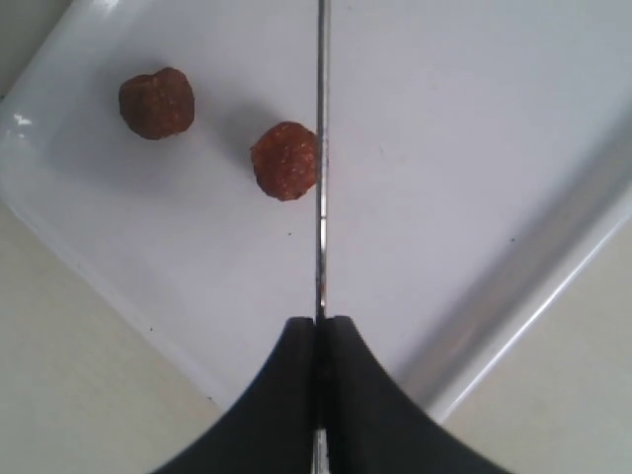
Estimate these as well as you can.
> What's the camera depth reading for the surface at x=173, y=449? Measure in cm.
Approximately 18.2 cm
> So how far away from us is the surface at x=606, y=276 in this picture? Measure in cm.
Approximately 15.9 cm
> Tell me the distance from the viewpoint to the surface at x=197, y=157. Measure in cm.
Approximately 18.0 cm
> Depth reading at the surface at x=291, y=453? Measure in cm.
Approximately 6.5 cm
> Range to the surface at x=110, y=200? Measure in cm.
Approximately 18.5 cm
